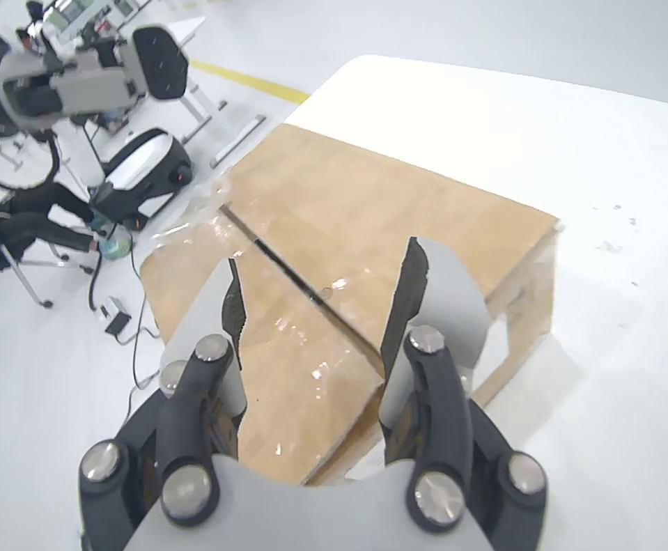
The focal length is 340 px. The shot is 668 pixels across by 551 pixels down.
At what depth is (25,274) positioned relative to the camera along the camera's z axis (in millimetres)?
2563

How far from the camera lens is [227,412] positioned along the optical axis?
8.3 centimetres

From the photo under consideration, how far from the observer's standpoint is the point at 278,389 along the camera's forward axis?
200 mm

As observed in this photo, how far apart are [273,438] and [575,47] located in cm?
177.0

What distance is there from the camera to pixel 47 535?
1245 mm

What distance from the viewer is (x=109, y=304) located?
174.4cm

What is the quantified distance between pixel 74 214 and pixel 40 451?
1.426 m

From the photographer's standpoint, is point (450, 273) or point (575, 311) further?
point (575, 311)

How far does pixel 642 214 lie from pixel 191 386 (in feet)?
1.333

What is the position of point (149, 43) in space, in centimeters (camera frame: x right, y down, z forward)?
(-15.5, -19.4, 25.8)

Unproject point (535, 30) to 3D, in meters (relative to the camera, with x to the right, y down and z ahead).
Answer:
(0.893, -1.083, 1.406)

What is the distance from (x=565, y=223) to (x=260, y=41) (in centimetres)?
347.1

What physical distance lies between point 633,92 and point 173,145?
2.234m

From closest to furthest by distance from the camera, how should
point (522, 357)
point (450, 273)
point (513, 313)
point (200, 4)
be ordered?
1. point (450, 273)
2. point (513, 313)
3. point (522, 357)
4. point (200, 4)

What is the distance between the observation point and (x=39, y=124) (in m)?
0.205

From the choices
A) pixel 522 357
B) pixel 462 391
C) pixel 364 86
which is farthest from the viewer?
pixel 364 86

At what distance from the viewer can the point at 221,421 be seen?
3.07 inches

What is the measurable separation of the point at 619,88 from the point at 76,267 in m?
3.151

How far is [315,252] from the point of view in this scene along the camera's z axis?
24.3 cm

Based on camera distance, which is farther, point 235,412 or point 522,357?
point 522,357

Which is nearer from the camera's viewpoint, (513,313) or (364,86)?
(513,313)

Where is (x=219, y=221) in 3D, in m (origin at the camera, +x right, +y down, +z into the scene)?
(-0.116, -0.054, 0.327)

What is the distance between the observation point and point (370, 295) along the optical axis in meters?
0.201
